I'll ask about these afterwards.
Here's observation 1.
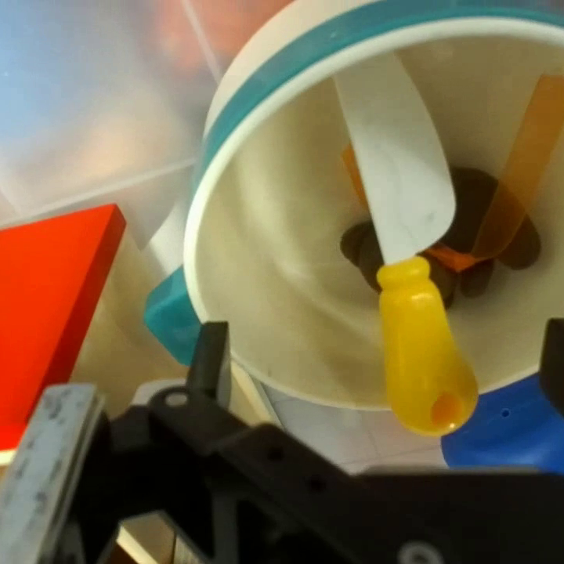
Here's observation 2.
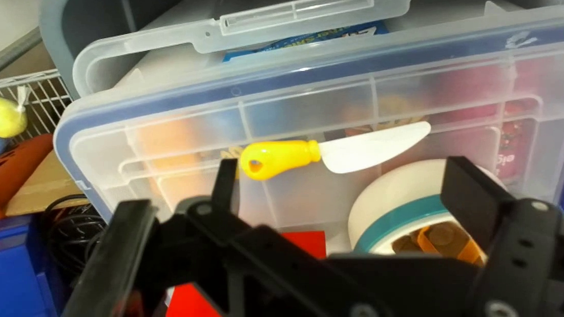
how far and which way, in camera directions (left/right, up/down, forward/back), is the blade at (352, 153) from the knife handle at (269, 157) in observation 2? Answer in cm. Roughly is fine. right by 6; up by 0; forward by 1
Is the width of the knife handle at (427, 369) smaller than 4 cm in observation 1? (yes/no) Yes
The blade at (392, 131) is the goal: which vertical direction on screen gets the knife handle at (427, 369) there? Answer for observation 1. up
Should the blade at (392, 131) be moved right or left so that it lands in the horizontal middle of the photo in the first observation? left
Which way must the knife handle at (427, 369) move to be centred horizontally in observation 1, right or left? left
